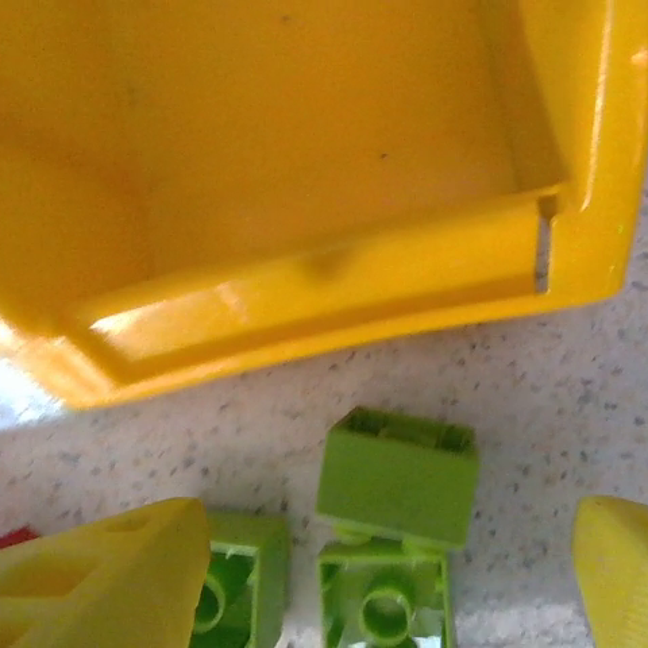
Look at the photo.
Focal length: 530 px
1. Tell me if the yellow bin seen at (x=204, y=189) is further right than the fingers. True or false?
False
2. Tell me how much farther the gripper must advance to line up with the yellow bin seen at (x=204, y=189). Tell me briefly.
Around 0.076 m forward.
3. What up/down adjustment of the end effector, in its own frame, centers it on the yellow bin seen at (x=204, y=189)? Tell me briefly.
Nudge it 0.043 m up.
